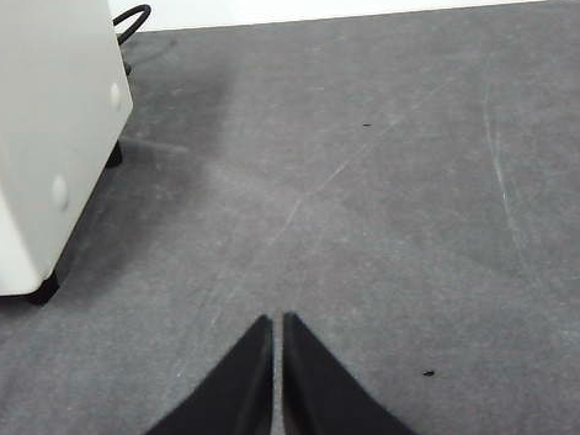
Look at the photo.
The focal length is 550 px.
### How far back from the lens is pixel 466,26 (cm)? Digits only.
62.6

### Checking: how far is pixel 408,398 from my camera right now (cm)? Digits only.
24.1

### Figure out whether pixel 432,133 or pixel 377,417 is nearer the camera.
pixel 377,417

### What's the 3D distance pixel 432,133 to pixel 408,398 (cm)? Digits only.
24.3

### What's the z-distance of pixel 340,222 from the camera (cm)? Digits only.
34.5

